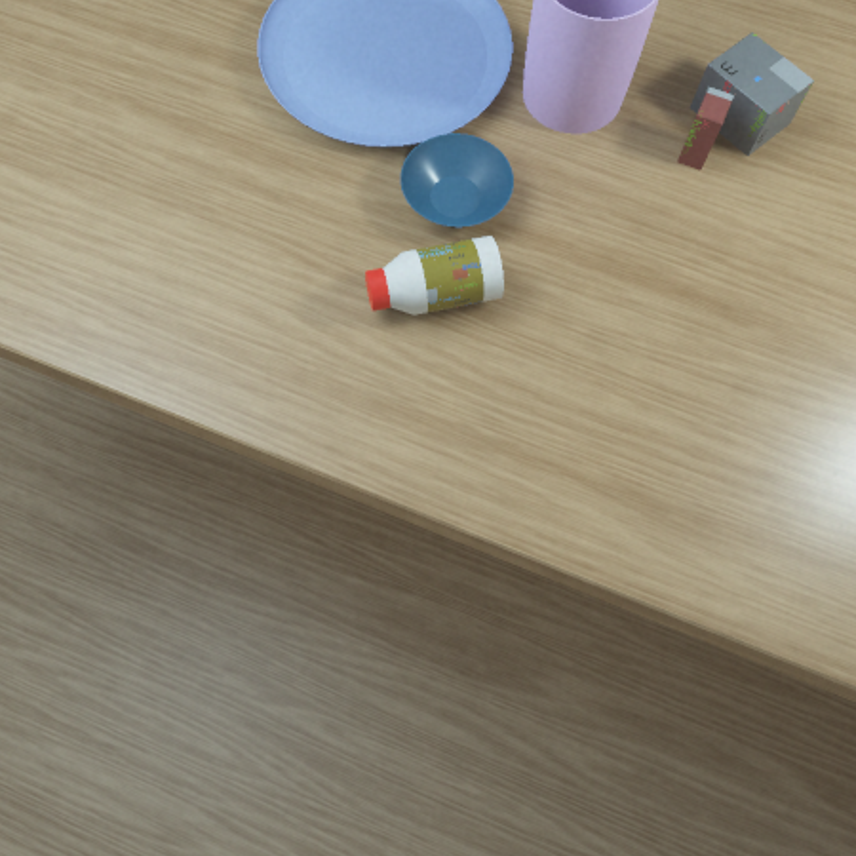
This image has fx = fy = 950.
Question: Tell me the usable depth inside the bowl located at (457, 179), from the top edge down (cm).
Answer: 2 cm

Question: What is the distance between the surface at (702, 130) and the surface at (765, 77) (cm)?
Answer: 7 cm

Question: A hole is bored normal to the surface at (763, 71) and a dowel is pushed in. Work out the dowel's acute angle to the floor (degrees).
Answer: 90 deg

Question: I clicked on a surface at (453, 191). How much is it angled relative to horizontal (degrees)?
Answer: 0 deg

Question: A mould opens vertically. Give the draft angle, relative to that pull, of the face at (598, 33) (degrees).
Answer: 0 deg

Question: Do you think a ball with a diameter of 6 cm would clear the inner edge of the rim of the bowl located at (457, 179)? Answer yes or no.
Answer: yes

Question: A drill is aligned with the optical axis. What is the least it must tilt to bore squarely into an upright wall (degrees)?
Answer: 67 deg

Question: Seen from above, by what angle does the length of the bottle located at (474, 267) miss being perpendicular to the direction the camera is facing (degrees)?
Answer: 13 deg

